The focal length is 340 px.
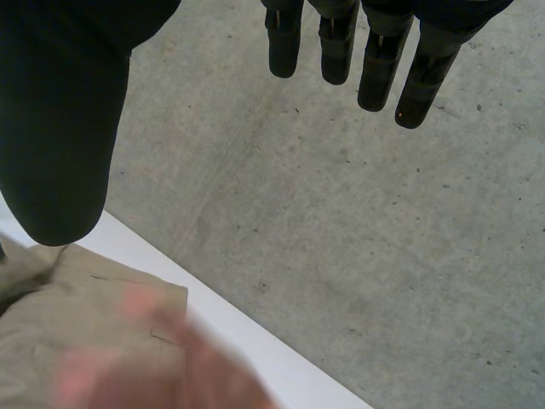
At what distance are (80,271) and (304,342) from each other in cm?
45.4

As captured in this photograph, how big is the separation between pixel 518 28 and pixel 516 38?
1.7cm

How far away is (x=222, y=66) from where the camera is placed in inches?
28.41

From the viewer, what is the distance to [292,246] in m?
0.70

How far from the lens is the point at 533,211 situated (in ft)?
1.94

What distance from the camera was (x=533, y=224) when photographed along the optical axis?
59.4 cm

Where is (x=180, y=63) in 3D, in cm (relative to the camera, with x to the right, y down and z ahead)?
(-19.9, -30.8, 74.5)

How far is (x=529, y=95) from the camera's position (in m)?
0.58

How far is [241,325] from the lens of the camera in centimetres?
68.4

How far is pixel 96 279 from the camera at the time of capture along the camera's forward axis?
1.743 feet

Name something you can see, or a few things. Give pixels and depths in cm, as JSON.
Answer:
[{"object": "shorts", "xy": [77, 332], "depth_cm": 43.6}]

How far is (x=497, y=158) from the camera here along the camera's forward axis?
0.60 meters

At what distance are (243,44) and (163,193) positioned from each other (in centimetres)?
37.2

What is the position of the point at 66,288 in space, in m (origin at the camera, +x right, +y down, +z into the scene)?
(-0.297, 0.127, 0.488)

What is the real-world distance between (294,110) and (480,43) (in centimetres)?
35.6
